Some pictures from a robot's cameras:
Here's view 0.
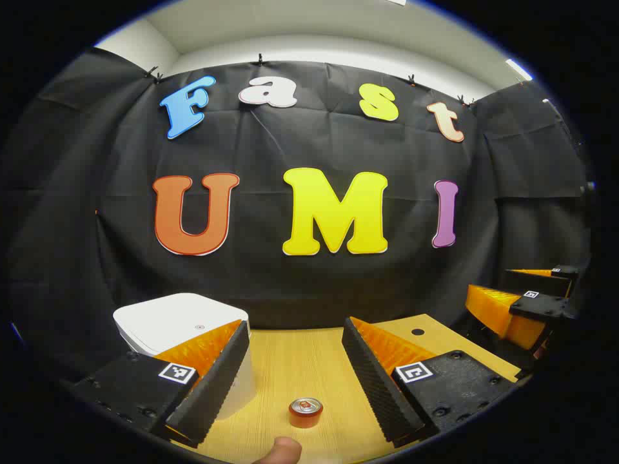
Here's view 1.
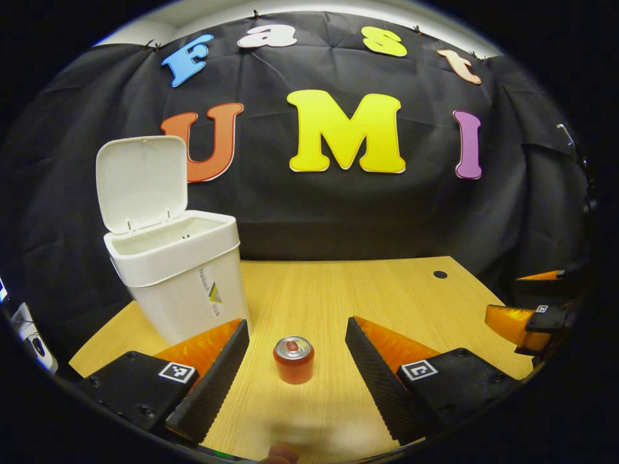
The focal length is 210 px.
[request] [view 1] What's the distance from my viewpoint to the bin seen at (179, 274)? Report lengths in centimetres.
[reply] 20.6 cm.
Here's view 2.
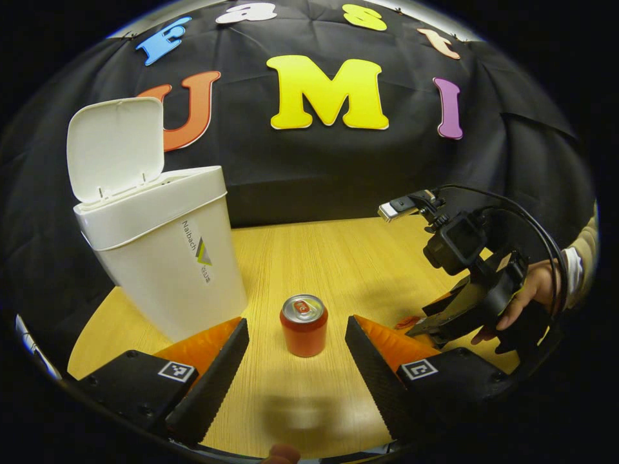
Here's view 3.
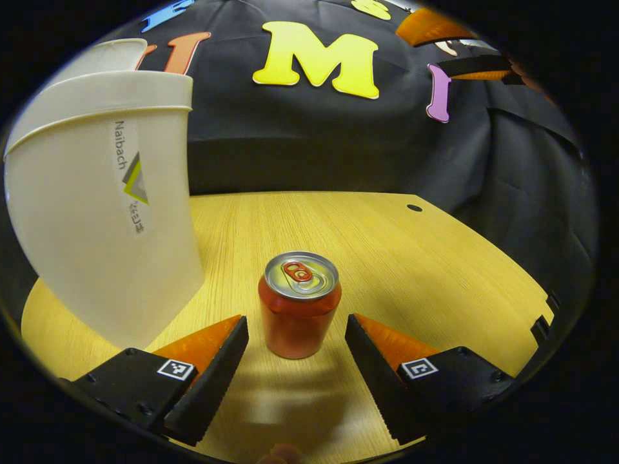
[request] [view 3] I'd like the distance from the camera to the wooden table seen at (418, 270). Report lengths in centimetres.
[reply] 30.4 cm.
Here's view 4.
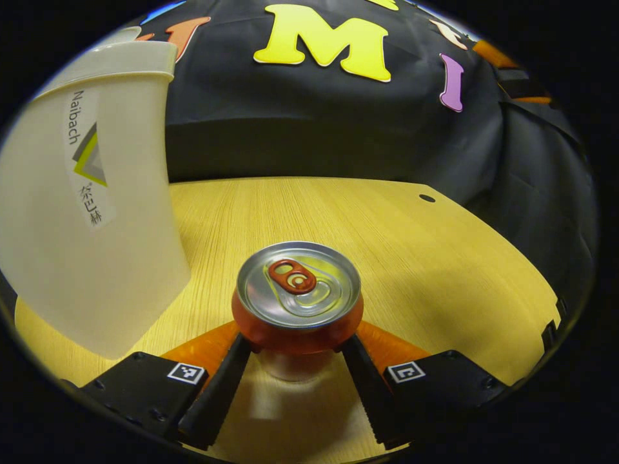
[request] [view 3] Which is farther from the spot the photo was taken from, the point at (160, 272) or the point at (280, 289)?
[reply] The point at (160, 272).
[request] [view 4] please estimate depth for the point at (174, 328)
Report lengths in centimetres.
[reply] 14.1 cm.
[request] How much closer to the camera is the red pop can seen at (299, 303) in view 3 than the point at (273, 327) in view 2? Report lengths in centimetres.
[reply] 19.2 cm.
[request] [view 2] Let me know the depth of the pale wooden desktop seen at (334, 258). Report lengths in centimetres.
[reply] 49.0 cm.
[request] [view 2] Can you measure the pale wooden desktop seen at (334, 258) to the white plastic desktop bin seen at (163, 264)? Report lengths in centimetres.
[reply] 38.3 cm.
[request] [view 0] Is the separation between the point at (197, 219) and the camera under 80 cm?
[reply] Yes.
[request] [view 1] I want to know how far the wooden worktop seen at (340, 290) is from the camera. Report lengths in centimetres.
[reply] 52.7 cm.
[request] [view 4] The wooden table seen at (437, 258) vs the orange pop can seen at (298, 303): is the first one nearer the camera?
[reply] No.
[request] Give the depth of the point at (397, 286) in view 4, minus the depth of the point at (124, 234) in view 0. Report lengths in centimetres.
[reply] -27.9 cm.
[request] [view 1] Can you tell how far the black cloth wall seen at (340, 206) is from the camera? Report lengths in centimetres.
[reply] 57.6 cm.
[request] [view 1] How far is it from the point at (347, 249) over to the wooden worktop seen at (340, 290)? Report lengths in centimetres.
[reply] 17.9 cm.
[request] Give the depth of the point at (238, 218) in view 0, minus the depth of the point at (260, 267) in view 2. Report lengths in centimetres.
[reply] 10.3 cm.
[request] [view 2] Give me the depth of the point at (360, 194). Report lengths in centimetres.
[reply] 61.8 cm.
